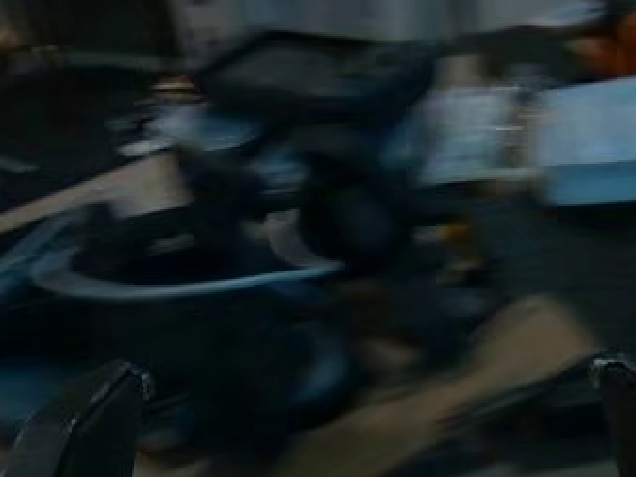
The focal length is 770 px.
| depth of point (370,364) (cm) | 34 |
| point (618,170) distance from lens (cm) | 36 |
| point (270,285) camera distance (cm) | 29 |
| point (463,149) depth (cm) | 49 |
| point (61,455)/point (312,251) closer to camera | point (61,455) |
| depth reading for point (17,300) (cm) | 38 |
